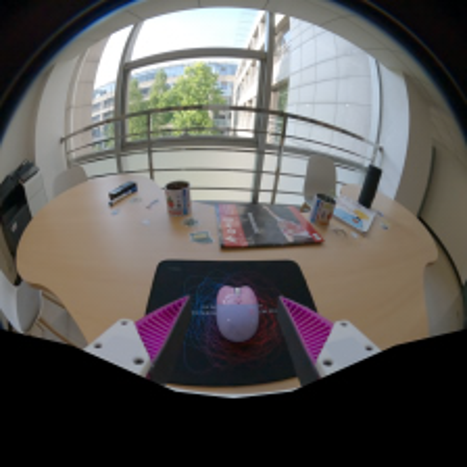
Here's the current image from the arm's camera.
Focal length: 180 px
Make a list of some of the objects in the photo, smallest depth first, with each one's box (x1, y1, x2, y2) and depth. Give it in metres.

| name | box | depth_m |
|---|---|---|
| black mouse pad | [146, 261, 317, 386] | 0.212 |
| pink computer mouse | [217, 286, 259, 342] | 0.249 |
| small paper sticker | [190, 231, 213, 244] | 0.436 |
| mug | [165, 181, 192, 217] | 0.477 |
| red magazine | [217, 204, 323, 248] | 0.481 |
| mug | [311, 194, 336, 225] | 0.490 |
| small paper sticker | [181, 217, 198, 227] | 0.491 |
| black cylindrical bottle | [359, 165, 382, 208] | 0.616 |
| white booklet | [334, 196, 375, 233] | 0.620 |
| white chair | [304, 154, 336, 204] | 1.370 |

